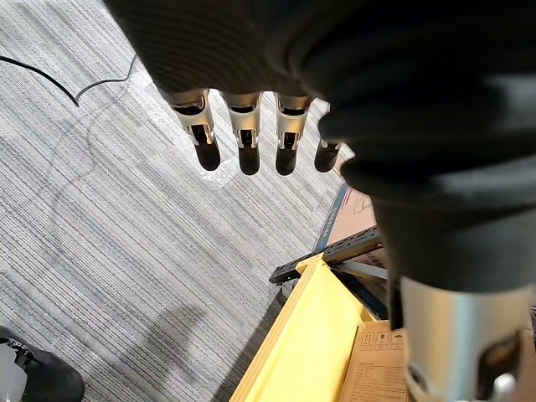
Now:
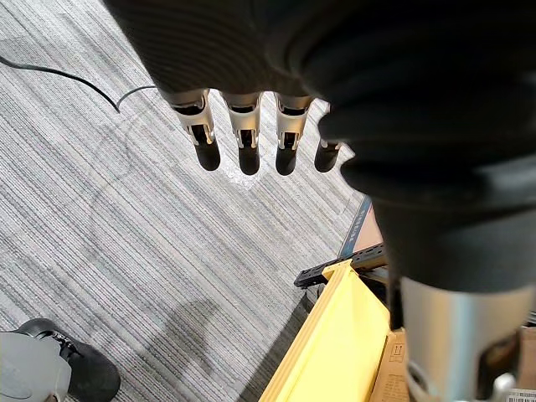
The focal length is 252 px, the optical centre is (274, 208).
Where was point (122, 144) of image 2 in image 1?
[84, 140]
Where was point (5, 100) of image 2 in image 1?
out of view
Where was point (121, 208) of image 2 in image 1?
[83, 206]
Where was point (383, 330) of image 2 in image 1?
[354, 321]
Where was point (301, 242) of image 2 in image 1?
[276, 239]
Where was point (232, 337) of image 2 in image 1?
[205, 337]
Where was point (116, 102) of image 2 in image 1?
[76, 95]
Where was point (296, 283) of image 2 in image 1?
[270, 279]
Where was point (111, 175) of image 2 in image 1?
[72, 172]
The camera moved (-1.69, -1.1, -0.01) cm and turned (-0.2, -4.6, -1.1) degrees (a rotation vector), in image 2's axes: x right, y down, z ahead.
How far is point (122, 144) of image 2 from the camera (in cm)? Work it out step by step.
Same point in image 1: (84, 140)
Lens distortion: small
With the camera's turn undone = (84, 140) rotated by (0.2, 4.6, 1.1) degrees = (115, 139)
Disparity in x = 115 - 122 = -7 px, too small to triangulate
Depth by eye ≈ 62.1 cm
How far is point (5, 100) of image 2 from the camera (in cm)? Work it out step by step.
Same point in image 1: out of view, so can't triangulate
Depth by eye ≈ 53.4 cm
